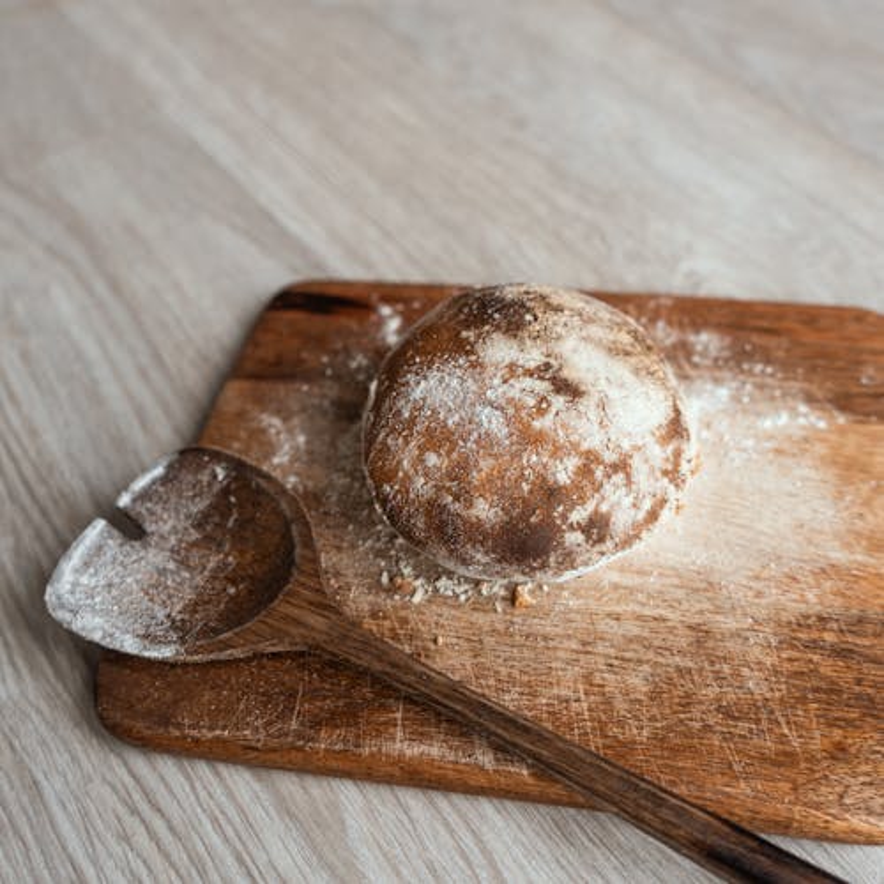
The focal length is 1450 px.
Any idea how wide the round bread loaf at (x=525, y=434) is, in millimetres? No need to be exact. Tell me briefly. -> Around 95 millimeters, I'd say.
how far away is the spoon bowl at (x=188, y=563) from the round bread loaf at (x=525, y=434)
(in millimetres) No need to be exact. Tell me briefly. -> They're about 110 millimeters apart.
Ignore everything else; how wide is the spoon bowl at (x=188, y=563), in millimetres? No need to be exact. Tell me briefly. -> 82 millimeters, roughly.
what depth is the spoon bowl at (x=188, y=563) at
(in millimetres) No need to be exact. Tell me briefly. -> Maybe 440 millimeters.
